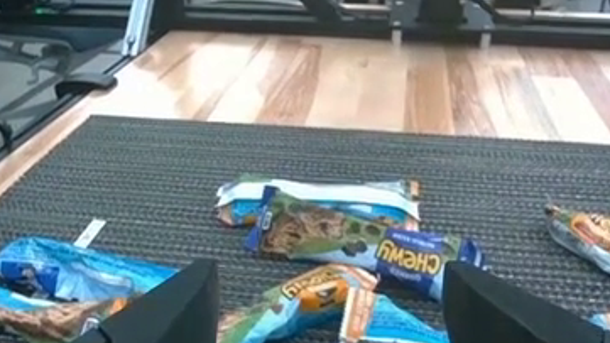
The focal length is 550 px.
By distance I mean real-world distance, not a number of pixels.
| dist the spot at pixel (512, 149) to the spot at pixel (293, 12) | 40.7cm. |
| camera range to the spot at pixel (512, 149) | 45.7cm. |
| the spot at pixel (326, 54) to the spot at pixel (190, 220) dist | 37.4cm. |
| the spot at pixel (100, 225) camera range | 35.4cm. |
